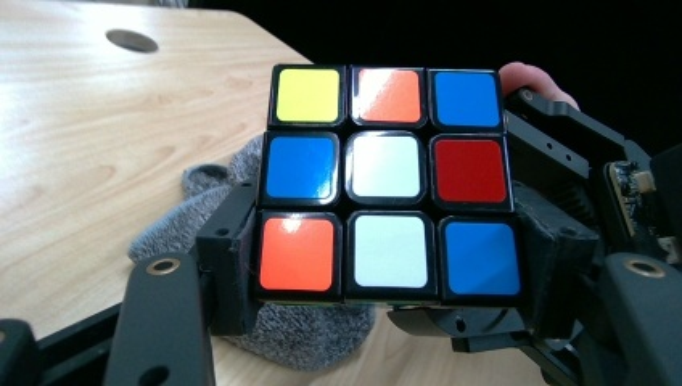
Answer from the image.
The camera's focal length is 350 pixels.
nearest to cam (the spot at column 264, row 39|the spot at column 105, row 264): the spot at column 105, row 264
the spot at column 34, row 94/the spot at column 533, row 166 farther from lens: the spot at column 34, row 94
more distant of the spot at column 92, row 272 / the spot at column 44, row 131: the spot at column 44, row 131
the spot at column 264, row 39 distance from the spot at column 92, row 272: 45.7 cm
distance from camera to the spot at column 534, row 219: 7.5 cm
